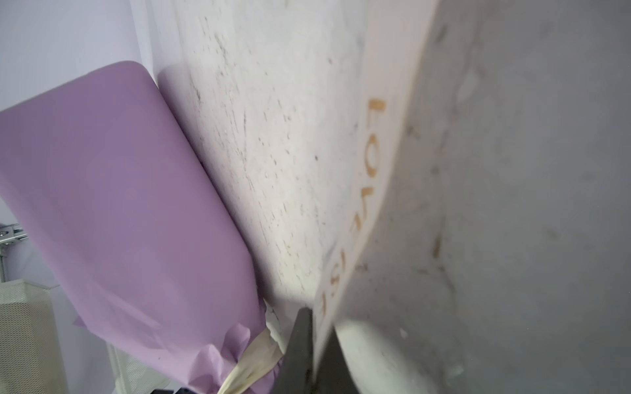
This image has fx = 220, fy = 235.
> is point (189, 174) further away than 9.6 centimeters from cam
Options: Yes | No
Yes
> Can you tell how far point (164, 292) is from the camera?
Options: 13.9 centimeters | 9.8 centimeters
13.9 centimeters
> Depth to point (293, 108), please.
Options: 16.0 centimeters | 8.8 centimeters | 29.1 centimeters
8.8 centimeters
> From the camera, how far is point (345, 296)?
Options: 9.7 centimeters | 19.0 centimeters
9.7 centimeters
> please estimate depth for point (298, 230)
Options: 17.0 centimeters | 11.3 centimeters | 25.4 centimeters
11.3 centimeters
> Is point (274, 200) less than 9 centimeters away from where the picture was taken?
Options: No | Yes
No
> I'd like to know the distance between point (293, 108) and point (164, 292).
Options: 13.5 centimeters | 4.2 centimeters | 2.3 centimeters | 7.5 centimeters
13.5 centimeters
> What distance is point (363, 321) from the camera at?
Options: 17.7 centimeters | 9.2 centimeters
9.2 centimeters
